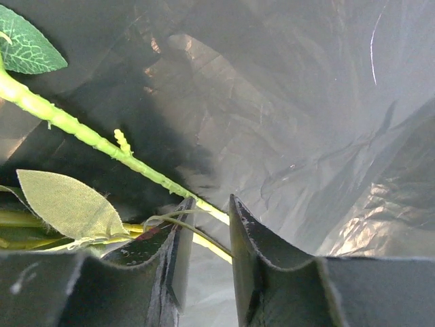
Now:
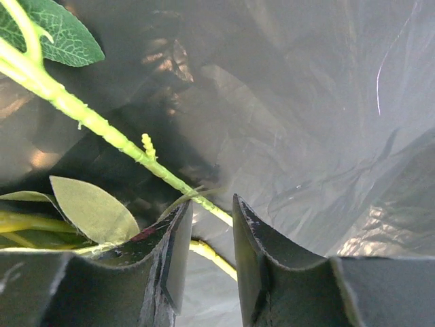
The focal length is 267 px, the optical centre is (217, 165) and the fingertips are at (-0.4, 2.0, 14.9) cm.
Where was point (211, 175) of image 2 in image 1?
[193, 157]
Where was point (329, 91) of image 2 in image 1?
[317, 60]
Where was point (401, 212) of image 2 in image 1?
[405, 188]
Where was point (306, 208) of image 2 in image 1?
[302, 189]
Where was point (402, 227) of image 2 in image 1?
[406, 204]
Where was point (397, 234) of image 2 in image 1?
[401, 211]
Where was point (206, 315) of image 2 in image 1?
[205, 303]
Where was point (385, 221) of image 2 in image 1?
[388, 198]
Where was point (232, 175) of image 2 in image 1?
[216, 155]
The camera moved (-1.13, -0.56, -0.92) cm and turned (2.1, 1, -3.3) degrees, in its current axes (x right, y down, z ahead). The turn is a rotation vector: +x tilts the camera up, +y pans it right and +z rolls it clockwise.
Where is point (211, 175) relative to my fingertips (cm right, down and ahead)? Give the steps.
Match in image 1: (193, 157)
Lens distortion: small
Without the rotation = (193, 157) rotated by (-2.1, -1, 3.3) degrees = (189, 165)
Shift in x = 189 − 211 = -22 px
Pixels from centre = 189 − 217 = -28 px
Depth = (focal length × move right − pixels from centre × move ahead) ÷ shift = (267 × (-1.13) − (-28) × (-0.92)) ÷ (-22) = (-301.71 − 25.76) ÷ (-22) = -327.47 ÷ (-22) = 14.9 cm
Right of the camera = (x − centre x) × depth ÷ focal length = (211 − 217) × 14.9 ÷ 267 = -0.3 cm
Down from the camera = (y − centre y) × depth ÷ focal length = (175 − 165) × 14.9 ÷ 267 = 0.6 cm
From the fingertips = (right, down, depth) − fingertips = (-0.3, 0.6, 14.9) − (-0.4, 2.0, 14.9) = (0.1, -1.4, 0.0) cm
Between the fingers? maybe
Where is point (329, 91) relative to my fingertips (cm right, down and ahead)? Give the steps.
Match in image 1: (317, 60)
Lens distortion: small
Without the rotation = (317, 60) rotated by (-2.1, -1, 3.3) degrees = (316, 77)
Shift in y = 77 − 91 = -14 px
Pixels from centre = 77 − 165 = -88 px
Depth = (focal length × move down − pixels from centre × move ahead) ÷ shift = (267 × (-0.56) − (-88) × (-0.92)) ÷ (-14) = (-149.52 − 80.96) ÷ (-14) = -230.48 ÷ (-14) = 16.5 cm
Right of the camera = (x − centre x) × depth ÷ focal length = (329 − 217) × 16.5 ÷ 267 = 6.9 cm
Down from the camera = (y − centre y) × depth ÷ focal length = (91 − 165) × 16.5 ÷ 267 = -4.6 cm
From the fingertips = (right, down, depth) − fingertips = (6.9, -4.6, 16.5) − (-0.4, 2.0, 14.9) = (7.3, -6.6, 1.6) cm
Between the fingers? no
